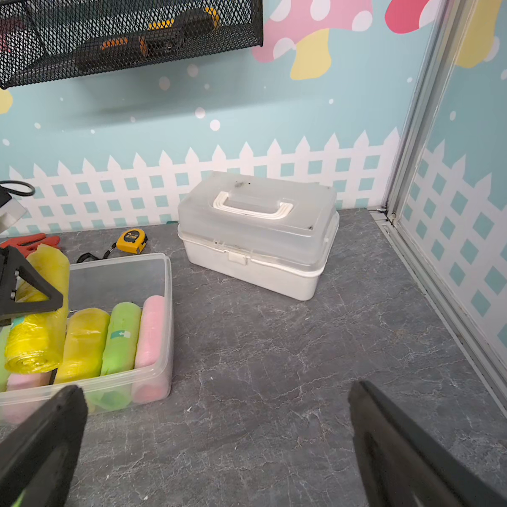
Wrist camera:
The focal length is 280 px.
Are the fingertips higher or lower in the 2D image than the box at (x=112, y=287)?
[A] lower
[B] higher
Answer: A
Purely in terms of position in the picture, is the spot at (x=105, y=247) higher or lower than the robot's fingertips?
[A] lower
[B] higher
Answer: B
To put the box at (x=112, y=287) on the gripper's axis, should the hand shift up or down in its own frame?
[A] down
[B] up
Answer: A
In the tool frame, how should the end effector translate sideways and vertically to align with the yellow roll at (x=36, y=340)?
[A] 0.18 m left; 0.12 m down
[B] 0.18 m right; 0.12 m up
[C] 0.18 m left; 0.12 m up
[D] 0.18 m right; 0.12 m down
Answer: A
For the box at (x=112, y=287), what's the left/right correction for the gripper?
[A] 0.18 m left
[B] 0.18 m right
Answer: A
